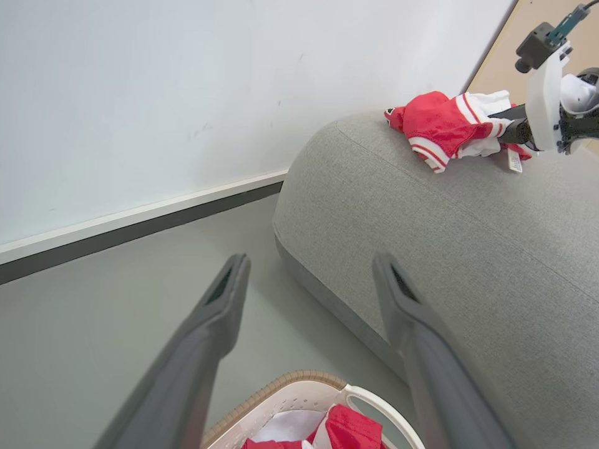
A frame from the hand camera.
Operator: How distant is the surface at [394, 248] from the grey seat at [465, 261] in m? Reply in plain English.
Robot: My estimate is 0.084 meters.
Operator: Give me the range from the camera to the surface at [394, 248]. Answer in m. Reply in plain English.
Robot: 0.397 meters, roughly.
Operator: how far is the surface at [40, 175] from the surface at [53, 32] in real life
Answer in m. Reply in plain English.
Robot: Close to 0.184 meters.
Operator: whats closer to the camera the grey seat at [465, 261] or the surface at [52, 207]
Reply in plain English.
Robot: That would be the grey seat at [465, 261].
